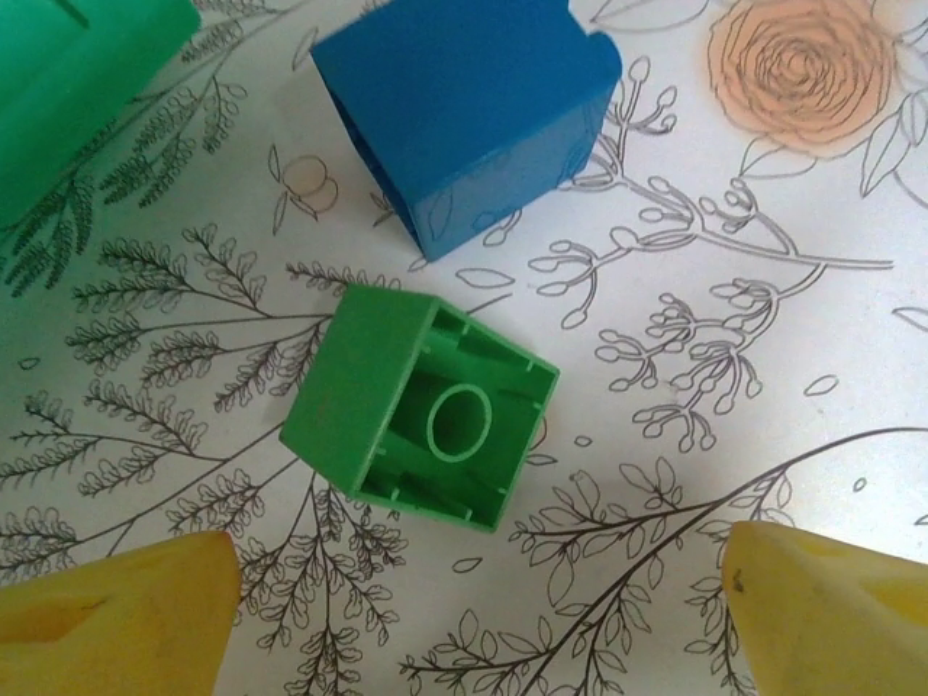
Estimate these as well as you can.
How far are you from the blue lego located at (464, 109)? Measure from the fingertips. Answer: The Euclidean distance from the gripper fingertips to the blue lego located at (464, 109) is 7.1 cm.
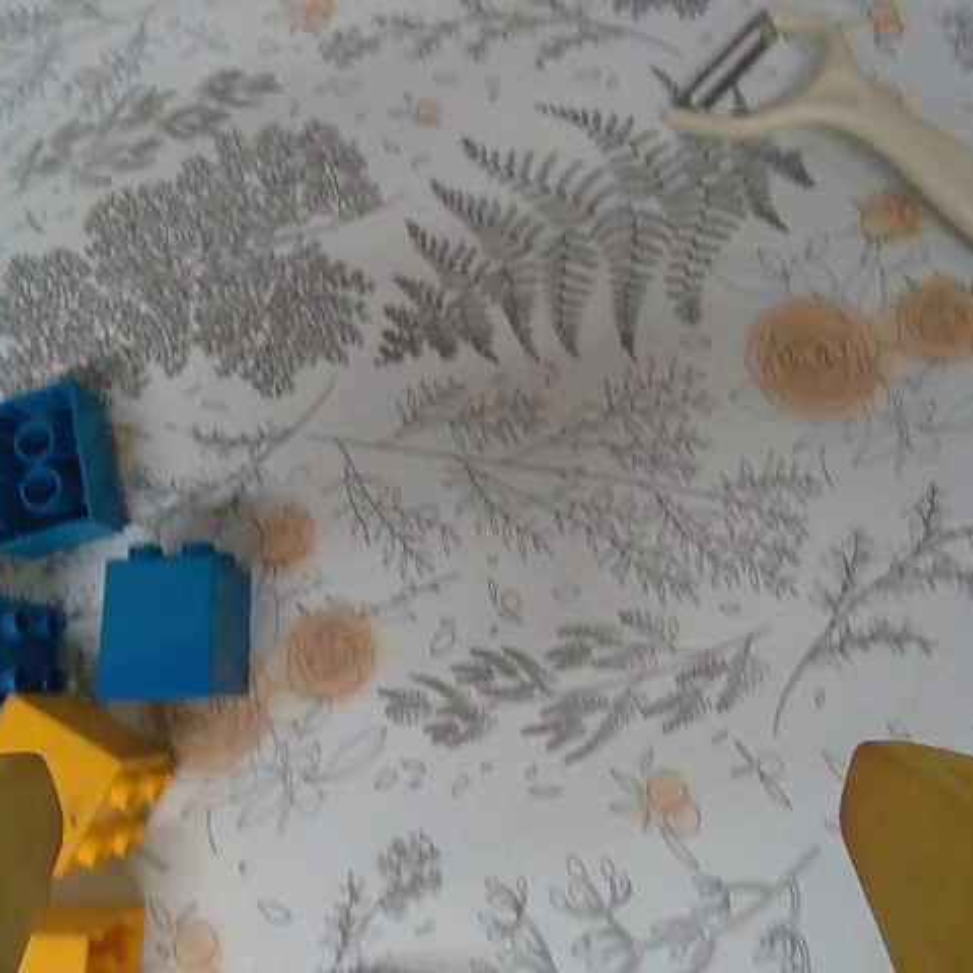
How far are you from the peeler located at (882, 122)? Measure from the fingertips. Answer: The Euclidean distance from the gripper fingertips to the peeler located at (882, 122) is 25.5 cm.
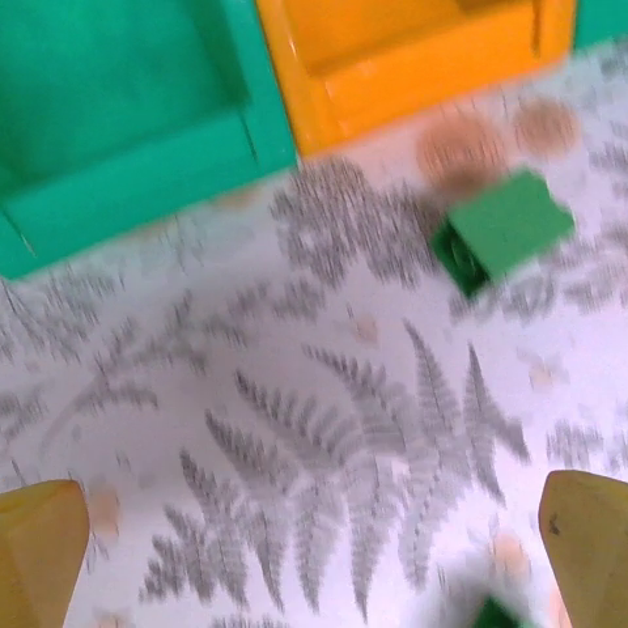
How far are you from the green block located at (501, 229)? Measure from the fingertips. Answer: The Euclidean distance from the gripper fingertips to the green block located at (501, 229) is 13.5 cm.
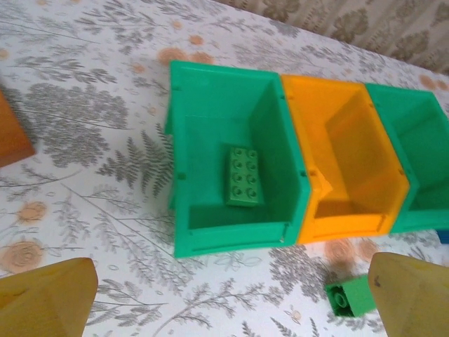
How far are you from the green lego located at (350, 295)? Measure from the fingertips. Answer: The Euclidean distance from the gripper fingertips to the green lego located at (350, 295) is 22.7 cm.
